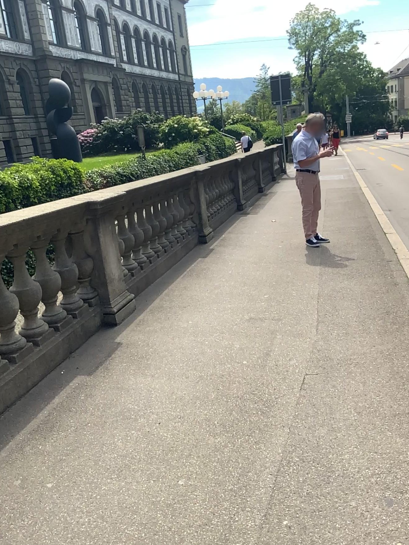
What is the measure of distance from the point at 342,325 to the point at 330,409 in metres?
1.22

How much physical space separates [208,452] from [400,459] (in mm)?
874

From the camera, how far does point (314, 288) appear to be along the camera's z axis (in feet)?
15.6

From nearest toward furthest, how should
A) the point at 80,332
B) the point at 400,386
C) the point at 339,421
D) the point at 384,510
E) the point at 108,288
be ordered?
1. the point at 384,510
2. the point at 339,421
3. the point at 400,386
4. the point at 80,332
5. the point at 108,288

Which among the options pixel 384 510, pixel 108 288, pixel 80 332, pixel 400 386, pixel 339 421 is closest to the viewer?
pixel 384 510

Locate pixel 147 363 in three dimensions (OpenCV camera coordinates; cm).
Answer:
(-38, 62, 341)

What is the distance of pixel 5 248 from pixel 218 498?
5.92 ft

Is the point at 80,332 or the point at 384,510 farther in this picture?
the point at 80,332

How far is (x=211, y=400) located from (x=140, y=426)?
0.44 m

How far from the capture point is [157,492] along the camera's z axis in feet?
7.13

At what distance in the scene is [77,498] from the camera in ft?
7.10

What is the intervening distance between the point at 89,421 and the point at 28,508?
65cm

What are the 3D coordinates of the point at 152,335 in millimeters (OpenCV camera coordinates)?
(-402, 485, 3877)

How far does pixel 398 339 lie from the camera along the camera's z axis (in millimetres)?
3453

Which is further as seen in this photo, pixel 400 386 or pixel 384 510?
pixel 400 386

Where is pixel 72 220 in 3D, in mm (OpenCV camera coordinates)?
(-966, -383, 3657)

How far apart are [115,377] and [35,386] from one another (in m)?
0.49

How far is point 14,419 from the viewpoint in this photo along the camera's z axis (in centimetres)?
275

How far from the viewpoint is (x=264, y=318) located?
4087mm

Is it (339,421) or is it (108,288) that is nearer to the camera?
(339,421)

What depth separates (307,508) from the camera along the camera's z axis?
6.64 ft

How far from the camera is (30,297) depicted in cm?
322

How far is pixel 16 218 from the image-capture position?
3003mm
